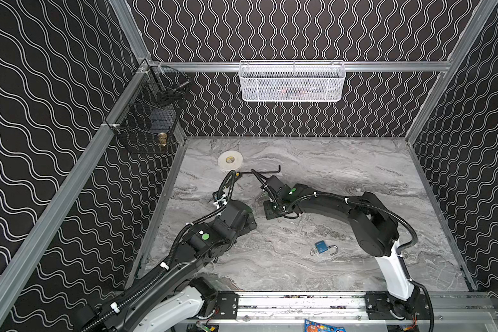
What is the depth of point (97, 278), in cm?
70.8
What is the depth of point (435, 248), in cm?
87.2
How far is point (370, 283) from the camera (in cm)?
80.7
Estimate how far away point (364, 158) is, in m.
1.148
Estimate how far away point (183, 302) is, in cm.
59.3
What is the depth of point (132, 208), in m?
0.868
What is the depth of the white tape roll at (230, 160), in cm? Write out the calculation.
Opposite edges: (219, 154), (240, 165)
True size ≈ 11.8 cm
Size in pixels = √((240 − 219)² + (165 − 154)²) = 24 px
Focal length ≈ 240 px
Distance = focal length × true size / size in pixels = 240 × 11.8 / 24 = 118.0 cm
